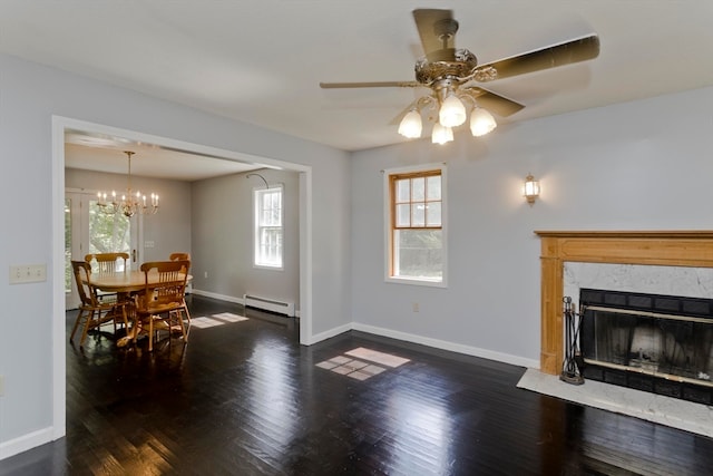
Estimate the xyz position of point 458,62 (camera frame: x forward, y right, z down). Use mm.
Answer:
(1677, 477, -818)

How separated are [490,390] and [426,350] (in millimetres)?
1117

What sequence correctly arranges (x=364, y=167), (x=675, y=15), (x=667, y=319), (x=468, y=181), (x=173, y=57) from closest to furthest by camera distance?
1. (x=675, y=15)
2. (x=173, y=57)
3. (x=667, y=319)
4. (x=468, y=181)
5. (x=364, y=167)

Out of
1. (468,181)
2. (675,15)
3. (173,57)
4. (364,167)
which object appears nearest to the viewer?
(675,15)

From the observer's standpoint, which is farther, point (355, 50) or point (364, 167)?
point (364, 167)

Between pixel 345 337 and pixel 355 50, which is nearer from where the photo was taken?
pixel 355 50

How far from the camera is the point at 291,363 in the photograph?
3.86 metres

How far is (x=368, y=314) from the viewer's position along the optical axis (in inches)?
197

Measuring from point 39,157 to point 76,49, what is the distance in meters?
0.75

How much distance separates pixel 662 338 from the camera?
3127mm

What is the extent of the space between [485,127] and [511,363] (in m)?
2.86

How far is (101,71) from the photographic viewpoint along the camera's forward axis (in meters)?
2.54

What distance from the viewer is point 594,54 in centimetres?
160

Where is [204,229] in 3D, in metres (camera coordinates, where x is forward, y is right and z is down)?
(7.80, -3.31, -0.19)

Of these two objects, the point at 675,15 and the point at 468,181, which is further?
the point at 468,181

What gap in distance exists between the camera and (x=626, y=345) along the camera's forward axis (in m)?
3.27

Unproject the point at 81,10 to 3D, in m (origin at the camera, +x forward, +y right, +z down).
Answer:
(1.84, -1.41, -1.17)

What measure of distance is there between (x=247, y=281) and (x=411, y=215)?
3.68m

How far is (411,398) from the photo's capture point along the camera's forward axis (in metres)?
3.04

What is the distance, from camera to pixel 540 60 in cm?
168

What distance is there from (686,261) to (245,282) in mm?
6241

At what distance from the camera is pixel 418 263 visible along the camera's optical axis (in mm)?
4621

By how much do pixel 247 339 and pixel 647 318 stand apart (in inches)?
170
